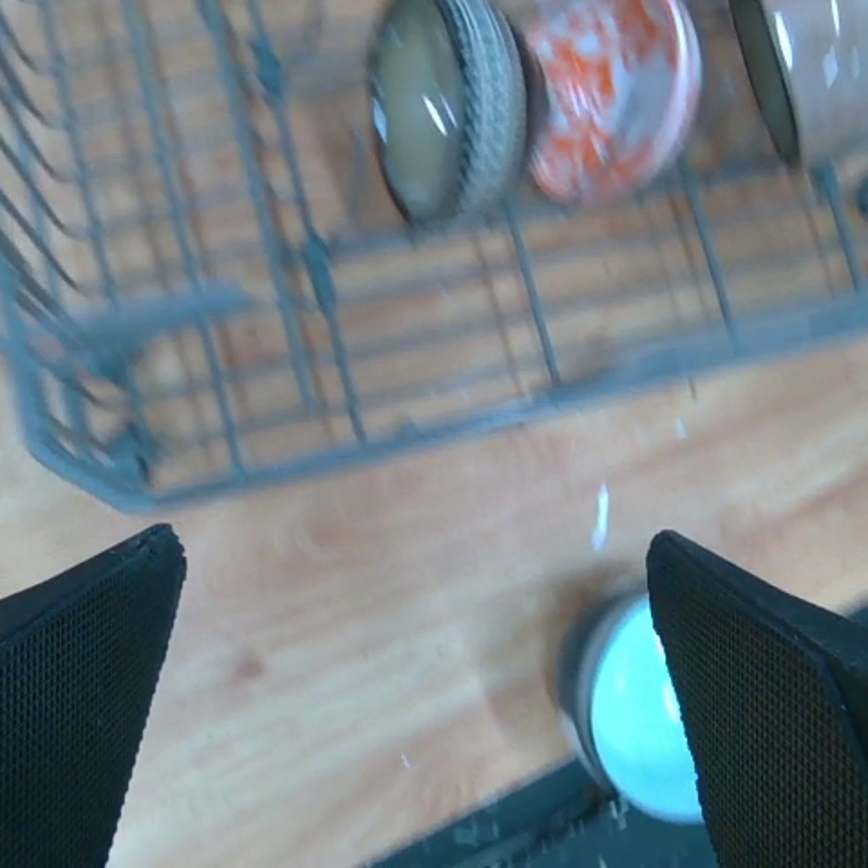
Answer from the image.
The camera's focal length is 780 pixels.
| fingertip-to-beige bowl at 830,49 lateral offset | Right: 18cm |
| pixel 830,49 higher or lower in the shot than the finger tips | Higher |
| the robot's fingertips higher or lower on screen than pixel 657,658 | Higher |
